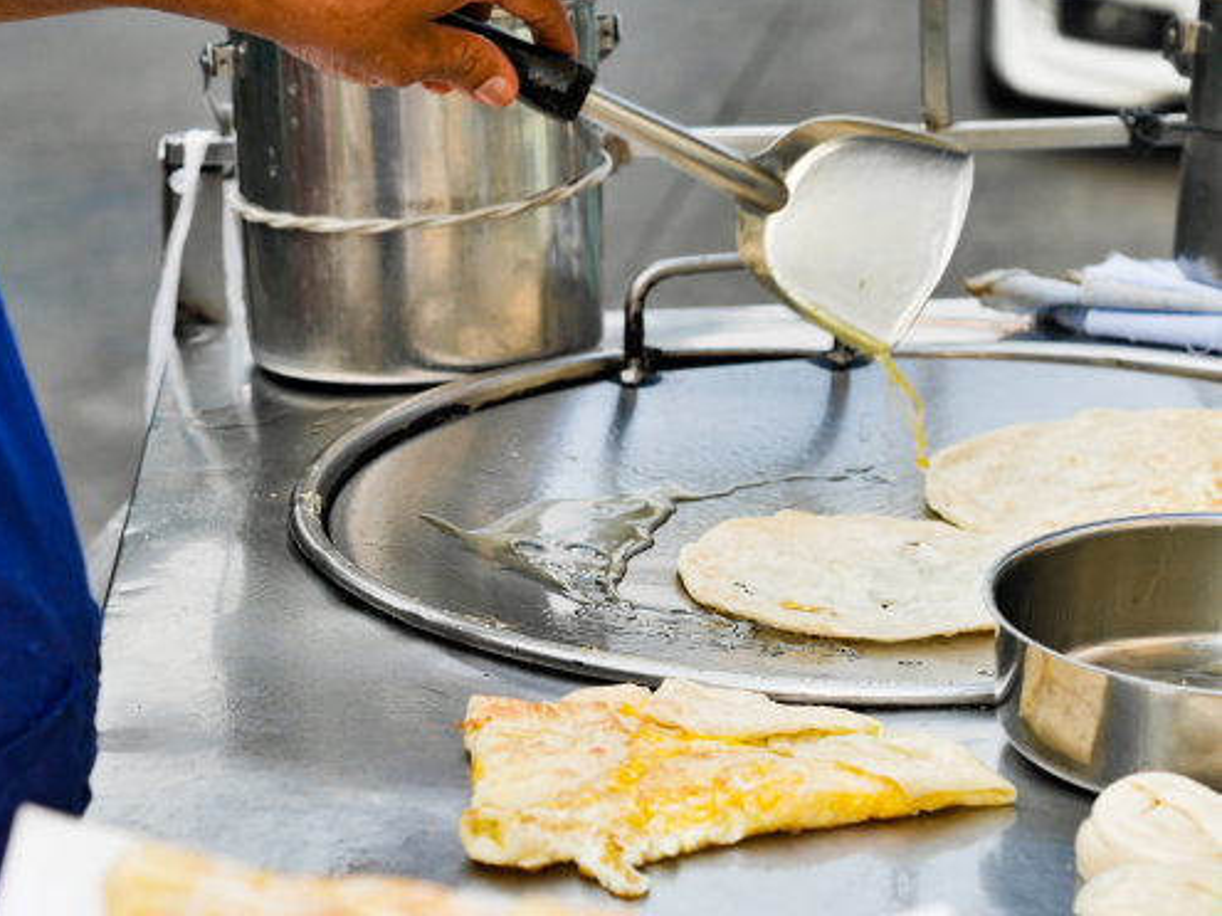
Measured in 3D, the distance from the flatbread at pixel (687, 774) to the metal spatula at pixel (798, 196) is 0.5 m.
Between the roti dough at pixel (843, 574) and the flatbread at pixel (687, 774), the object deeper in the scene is the roti dough.
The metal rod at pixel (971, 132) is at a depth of 1.8 m.
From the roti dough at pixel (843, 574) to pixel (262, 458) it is 0.4 m.
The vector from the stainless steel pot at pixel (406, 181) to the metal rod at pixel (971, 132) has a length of 0.4 m.
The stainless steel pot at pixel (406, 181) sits 1.7 m from the camera.
